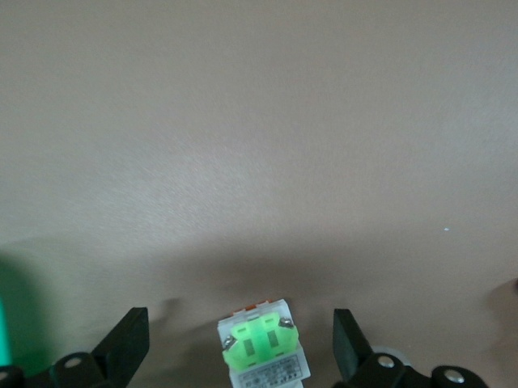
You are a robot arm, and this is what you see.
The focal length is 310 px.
Q: You're looking through the wrist camera. How would you move to aim straight at the green-faced button near (264,351) (centimetres)?
A: 1.2 to the right and 1.4 down
